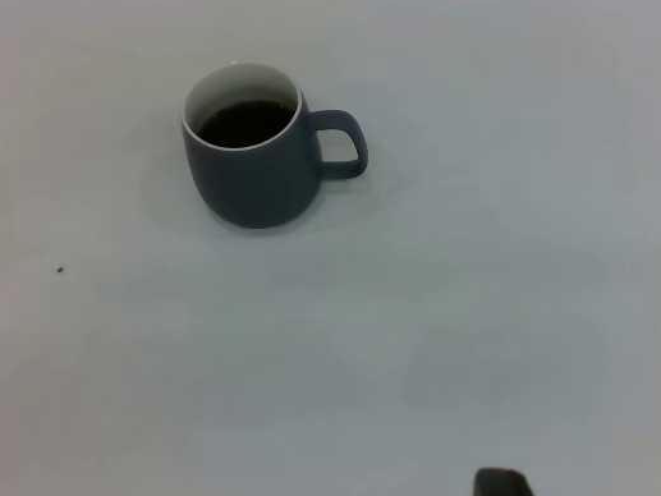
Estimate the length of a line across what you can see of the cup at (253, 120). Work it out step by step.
Real size ≈ 11.5 cm
Opposite edges: (219, 69), (309, 204)
Apparent size = sqrt((309 - 219)^2 + (204 - 69)^2) = 162 px
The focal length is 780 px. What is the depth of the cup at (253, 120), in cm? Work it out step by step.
Depth = focal length * real size / apparent size = 780 * 11.5 / 162 = 55.4 cm
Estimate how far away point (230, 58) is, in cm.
67.6
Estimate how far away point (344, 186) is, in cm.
60.6
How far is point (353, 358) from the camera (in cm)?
53.2
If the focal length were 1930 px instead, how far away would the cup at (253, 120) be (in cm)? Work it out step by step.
Depth = focal length * real size / apparent size = 1930 * 11.5 / 162 = 137.0 cm
